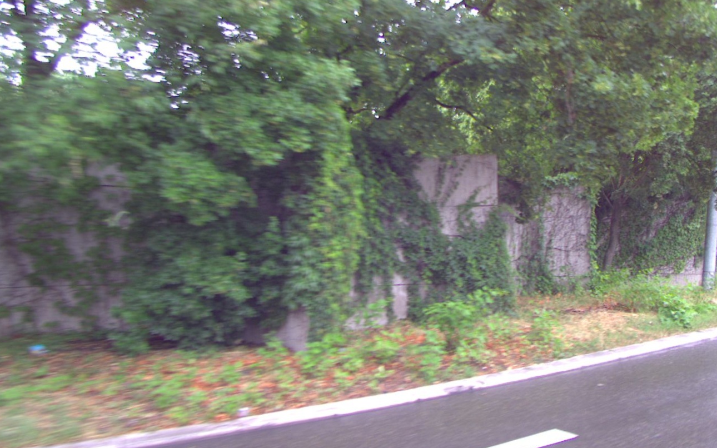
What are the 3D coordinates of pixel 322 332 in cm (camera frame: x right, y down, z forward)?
(-47, 138, 723)

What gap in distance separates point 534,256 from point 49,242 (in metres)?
11.0

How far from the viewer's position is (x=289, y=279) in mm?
7263

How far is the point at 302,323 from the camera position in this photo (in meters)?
7.31

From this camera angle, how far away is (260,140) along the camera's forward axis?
20.1 feet

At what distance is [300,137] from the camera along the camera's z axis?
244 inches

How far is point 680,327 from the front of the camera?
33.5 ft

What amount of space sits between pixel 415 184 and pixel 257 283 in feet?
13.6

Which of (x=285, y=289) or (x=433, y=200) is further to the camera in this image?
(x=433, y=200)

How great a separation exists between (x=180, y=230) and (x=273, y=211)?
157cm

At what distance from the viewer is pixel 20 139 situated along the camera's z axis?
15.2 feet

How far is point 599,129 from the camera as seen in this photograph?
9217 millimetres

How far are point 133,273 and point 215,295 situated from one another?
1078 millimetres

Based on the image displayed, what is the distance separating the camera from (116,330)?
711 centimetres

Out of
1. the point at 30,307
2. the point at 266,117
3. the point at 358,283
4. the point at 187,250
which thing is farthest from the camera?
the point at 358,283

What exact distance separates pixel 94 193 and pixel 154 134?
1.79m

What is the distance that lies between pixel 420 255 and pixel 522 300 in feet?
12.4

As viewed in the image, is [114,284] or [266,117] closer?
[266,117]

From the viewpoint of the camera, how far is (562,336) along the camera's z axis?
26.9 ft

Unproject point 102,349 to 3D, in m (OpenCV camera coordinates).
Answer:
(-3.30, 1.56, 7.15)

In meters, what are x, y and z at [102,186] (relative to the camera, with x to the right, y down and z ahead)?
(-3.99, -0.56, 8.76)

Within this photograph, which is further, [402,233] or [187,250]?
[402,233]

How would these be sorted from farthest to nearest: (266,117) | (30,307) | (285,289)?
(30,307) → (285,289) → (266,117)
